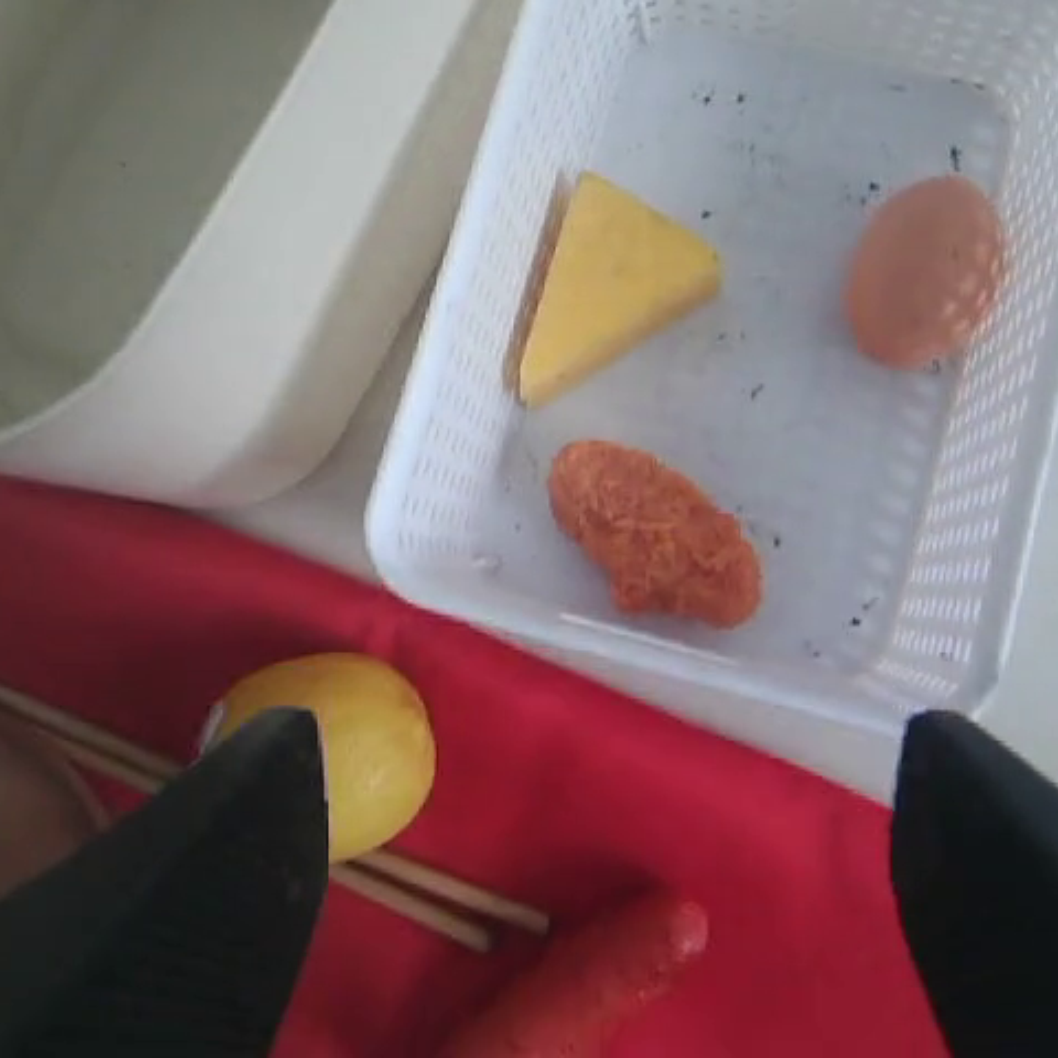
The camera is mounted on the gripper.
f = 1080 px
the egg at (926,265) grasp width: 0.040 m
